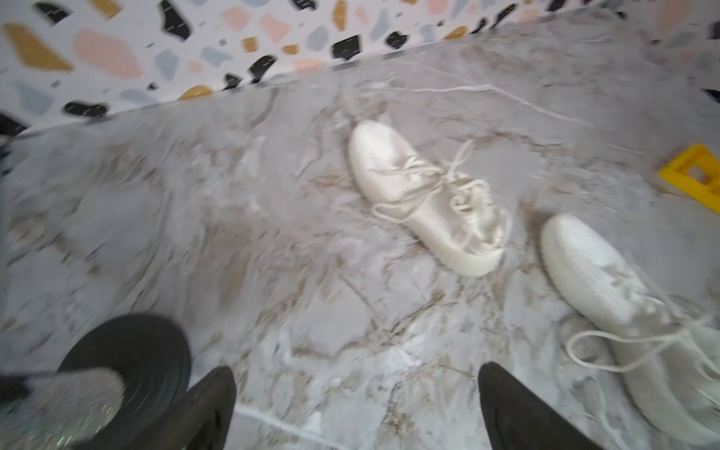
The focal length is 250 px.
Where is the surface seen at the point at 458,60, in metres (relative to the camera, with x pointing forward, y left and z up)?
(0.467, -0.189, 0.300)

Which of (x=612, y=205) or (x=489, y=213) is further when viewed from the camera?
(x=612, y=205)

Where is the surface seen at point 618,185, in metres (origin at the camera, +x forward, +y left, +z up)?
(0.389, -0.406, 0.070)

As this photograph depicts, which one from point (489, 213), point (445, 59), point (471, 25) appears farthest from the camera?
point (471, 25)

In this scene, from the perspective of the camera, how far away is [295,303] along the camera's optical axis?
27.9cm

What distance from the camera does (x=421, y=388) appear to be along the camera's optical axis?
260 millimetres

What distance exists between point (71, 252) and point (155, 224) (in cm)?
8.4

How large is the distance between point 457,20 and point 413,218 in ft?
1.401

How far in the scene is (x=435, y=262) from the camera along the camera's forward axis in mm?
311

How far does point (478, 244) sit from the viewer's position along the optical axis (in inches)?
10.24

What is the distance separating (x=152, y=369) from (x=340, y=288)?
0.187 metres

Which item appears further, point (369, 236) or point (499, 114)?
point (499, 114)

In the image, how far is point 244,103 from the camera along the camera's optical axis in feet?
1.247

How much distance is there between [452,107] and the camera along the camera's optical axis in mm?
419

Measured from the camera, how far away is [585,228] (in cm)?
31.7

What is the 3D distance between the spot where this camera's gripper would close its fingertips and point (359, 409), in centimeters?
18.8

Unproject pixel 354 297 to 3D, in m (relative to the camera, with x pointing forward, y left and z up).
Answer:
(0.287, 0.001, -0.068)

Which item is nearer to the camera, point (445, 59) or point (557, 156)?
point (557, 156)

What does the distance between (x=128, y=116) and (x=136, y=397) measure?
1.121ft

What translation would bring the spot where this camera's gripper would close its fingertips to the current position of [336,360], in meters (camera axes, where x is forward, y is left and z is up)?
(0.166, 0.020, -0.072)

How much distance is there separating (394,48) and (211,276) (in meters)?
0.480

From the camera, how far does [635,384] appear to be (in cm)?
27.0

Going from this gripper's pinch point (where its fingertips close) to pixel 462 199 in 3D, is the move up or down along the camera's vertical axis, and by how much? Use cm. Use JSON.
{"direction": "up", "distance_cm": 8.5}

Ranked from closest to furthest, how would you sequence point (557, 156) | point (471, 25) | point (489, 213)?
1. point (489, 213)
2. point (557, 156)
3. point (471, 25)

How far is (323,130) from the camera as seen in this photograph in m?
0.374

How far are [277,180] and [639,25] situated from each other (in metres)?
0.880

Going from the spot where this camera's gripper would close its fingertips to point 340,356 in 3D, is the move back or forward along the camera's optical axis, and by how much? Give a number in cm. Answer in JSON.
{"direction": "forward", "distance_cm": 16.8}
